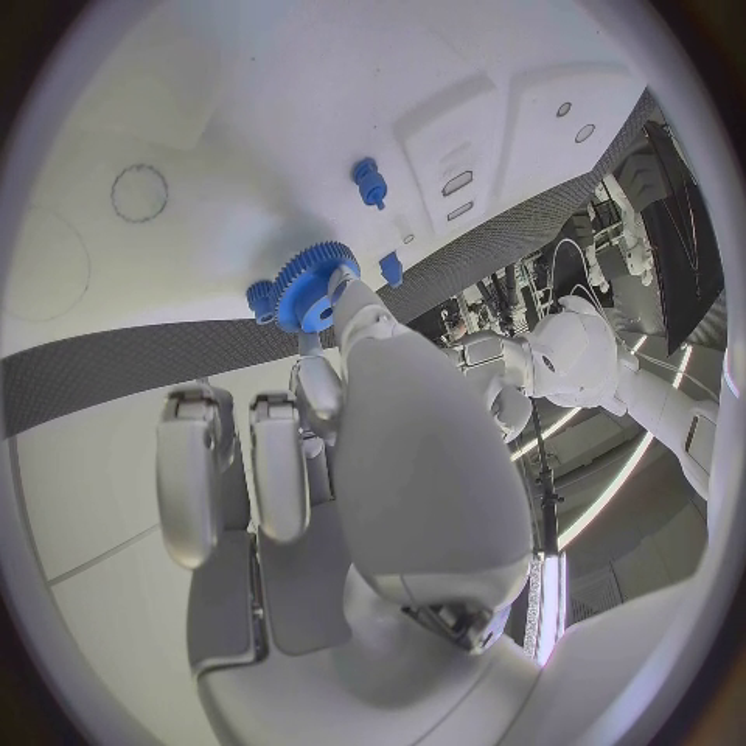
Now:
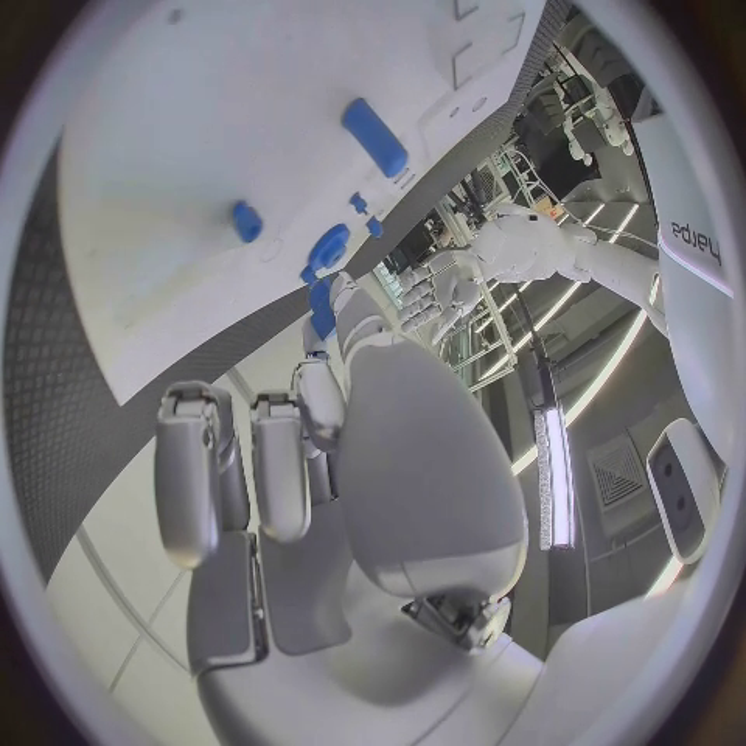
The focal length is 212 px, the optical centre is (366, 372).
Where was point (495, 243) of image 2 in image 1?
[573, 348]
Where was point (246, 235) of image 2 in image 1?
moved
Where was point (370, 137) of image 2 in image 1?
moved
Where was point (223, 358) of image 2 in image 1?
[123, 371]
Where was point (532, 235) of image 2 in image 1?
[610, 350]
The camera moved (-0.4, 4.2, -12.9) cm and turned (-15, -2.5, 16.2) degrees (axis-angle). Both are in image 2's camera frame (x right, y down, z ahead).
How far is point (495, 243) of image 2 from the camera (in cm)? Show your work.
Same point in image 1: (573, 348)
Lens distortion: too large to triangulate
Estimated depth ≈ 24.0 cm
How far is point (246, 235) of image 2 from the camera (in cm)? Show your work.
Same point in image 1: it moved, so can't triangulate
Estimated depth ≈ 8.3 cm
